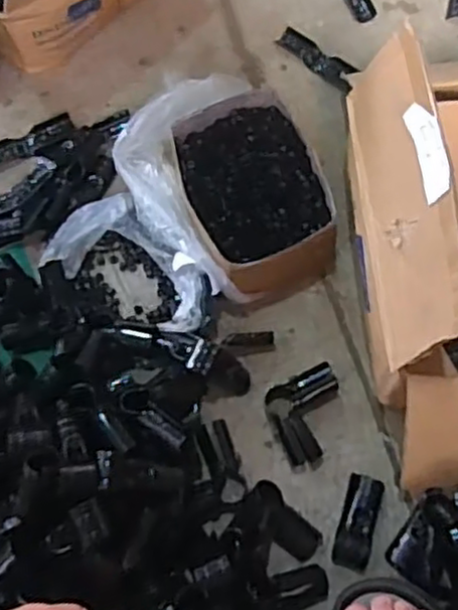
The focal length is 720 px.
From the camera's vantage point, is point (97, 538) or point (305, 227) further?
point (305, 227)

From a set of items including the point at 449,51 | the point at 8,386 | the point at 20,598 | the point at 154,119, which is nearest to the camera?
the point at 20,598

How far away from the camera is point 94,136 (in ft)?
2.88

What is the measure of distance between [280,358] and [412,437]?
18.3 cm

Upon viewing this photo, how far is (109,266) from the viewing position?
853 millimetres

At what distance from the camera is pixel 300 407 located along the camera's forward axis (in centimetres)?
76.7

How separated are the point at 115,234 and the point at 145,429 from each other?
23.6 cm

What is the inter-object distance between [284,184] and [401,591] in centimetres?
42.4

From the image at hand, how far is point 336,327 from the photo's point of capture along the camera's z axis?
81.6 centimetres

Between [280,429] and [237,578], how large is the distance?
151 mm

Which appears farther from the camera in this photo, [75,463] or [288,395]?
[288,395]

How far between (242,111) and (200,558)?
47.9cm

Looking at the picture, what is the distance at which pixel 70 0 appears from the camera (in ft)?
2.77

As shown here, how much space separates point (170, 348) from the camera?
766 millimetres

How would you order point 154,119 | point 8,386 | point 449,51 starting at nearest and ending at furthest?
1. point 8,386
2. point 154,119
3. point 449,51

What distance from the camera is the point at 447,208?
0.58 meters

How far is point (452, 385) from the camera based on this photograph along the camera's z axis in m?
0.66

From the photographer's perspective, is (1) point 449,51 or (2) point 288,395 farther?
(1) point 449,51

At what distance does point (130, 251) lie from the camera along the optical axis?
0.85 metres

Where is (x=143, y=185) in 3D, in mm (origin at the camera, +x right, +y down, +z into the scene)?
(-95, -133, 789)

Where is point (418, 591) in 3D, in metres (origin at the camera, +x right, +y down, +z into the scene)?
(0.172, 0.254, 0.688)

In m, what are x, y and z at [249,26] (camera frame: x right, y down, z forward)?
(0.027, -0.383, 0.941)

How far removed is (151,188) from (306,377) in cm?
26.5
